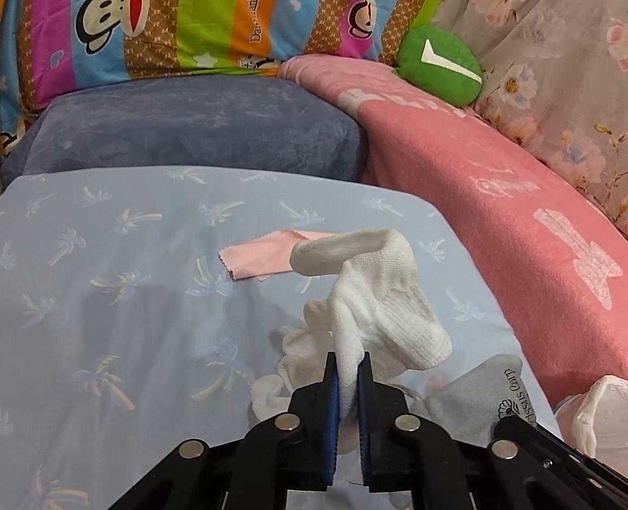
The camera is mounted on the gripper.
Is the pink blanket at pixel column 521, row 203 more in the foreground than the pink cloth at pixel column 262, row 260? No.
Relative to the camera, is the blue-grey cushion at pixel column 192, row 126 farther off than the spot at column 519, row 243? Yes.
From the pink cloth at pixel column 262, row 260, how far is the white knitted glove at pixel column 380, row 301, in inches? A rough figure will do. Approx. 7 inches.
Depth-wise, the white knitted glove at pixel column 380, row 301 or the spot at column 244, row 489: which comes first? The spot at column 244, row 489.
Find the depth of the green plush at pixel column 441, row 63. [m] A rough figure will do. Approx. 0.92 meters.
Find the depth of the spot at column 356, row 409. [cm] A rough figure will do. Approx. 10 centimeters.
